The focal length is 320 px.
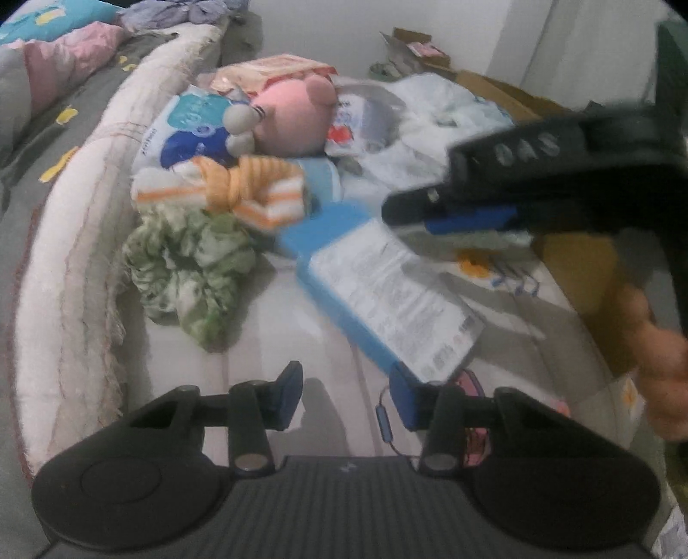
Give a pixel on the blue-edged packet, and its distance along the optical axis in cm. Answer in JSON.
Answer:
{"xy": [387, 296], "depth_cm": 18.3}

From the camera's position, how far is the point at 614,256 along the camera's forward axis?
0.638 feet

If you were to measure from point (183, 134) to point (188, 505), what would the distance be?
293 mm

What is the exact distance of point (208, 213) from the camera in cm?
19.5

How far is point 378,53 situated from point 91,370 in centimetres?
212.3

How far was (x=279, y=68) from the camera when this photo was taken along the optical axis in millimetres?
392

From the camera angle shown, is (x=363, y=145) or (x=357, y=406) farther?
(x=363, y=145)

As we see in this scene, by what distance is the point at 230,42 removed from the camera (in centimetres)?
131.3

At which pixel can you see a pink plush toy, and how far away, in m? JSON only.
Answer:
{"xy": [292, 115], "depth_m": 0.233}

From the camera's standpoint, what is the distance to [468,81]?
0.30 meters

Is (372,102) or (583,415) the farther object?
(372,102)

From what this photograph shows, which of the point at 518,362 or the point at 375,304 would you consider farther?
the point at 518,362

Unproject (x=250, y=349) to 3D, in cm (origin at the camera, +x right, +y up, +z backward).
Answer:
(-5.7, -3.2, -18.0)

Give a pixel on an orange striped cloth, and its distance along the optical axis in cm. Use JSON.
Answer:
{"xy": [241, 189], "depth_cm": 20.5}

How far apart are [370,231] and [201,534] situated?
0.19m

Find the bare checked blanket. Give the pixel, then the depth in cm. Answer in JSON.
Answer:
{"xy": [275, 326], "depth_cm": 19.3}

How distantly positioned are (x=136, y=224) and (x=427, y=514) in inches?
9.86

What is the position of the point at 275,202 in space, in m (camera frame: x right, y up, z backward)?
(-0.050, 0.063, -0.209)

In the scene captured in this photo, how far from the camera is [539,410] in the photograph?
0.252ft

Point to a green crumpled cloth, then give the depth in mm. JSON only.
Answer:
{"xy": [193, 262], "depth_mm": 181}

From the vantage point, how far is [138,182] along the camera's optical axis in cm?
18.7

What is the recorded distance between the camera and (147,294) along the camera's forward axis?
6.73 inches
